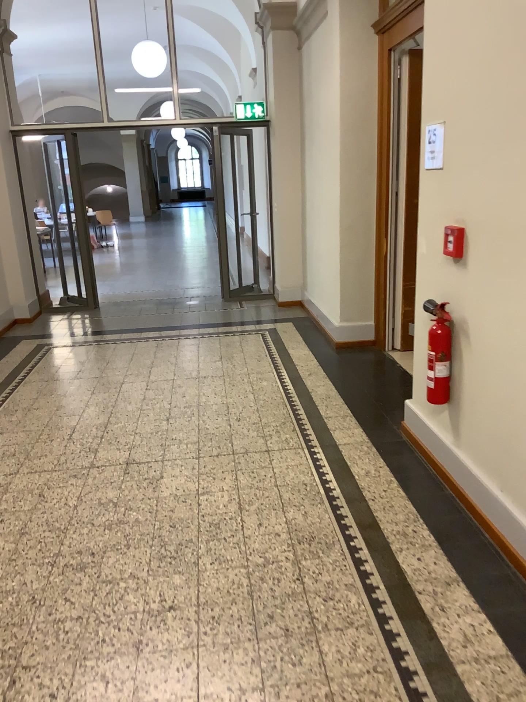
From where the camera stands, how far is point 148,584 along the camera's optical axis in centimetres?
229

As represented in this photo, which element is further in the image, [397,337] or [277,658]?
[397,337]

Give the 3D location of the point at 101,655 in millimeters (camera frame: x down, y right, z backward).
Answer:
(1042, -536, -1945)

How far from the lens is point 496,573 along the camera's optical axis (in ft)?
7.39

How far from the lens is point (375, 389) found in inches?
165

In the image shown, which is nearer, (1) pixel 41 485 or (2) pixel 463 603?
(2) pixel 463 603

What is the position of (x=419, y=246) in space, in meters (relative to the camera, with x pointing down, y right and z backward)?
(-0.52, 0.84, -3.12)

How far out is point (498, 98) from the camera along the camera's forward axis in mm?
2221

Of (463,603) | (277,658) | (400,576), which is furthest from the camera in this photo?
(400,576)

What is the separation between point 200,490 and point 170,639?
3.27 feet

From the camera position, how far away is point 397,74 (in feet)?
15.1

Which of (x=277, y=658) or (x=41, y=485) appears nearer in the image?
(x=277, y=658)

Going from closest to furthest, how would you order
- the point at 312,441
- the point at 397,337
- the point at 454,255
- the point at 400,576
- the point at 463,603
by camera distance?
the point at 463,603 → the point at 400,576 → the point at 454,255 → the point at 312,441 → the point at 397,337

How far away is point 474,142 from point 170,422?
8.03 feet

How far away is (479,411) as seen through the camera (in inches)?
102

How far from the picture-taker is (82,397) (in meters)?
4.30

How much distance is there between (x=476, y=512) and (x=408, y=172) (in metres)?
2.86

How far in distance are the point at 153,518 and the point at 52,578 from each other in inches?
20.8

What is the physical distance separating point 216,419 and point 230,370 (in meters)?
0.98

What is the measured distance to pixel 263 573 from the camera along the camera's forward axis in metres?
2.34

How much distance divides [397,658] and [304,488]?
1.13 m

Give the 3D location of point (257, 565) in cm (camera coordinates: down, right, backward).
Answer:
(91, -2, -239)

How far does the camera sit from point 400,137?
4637mm
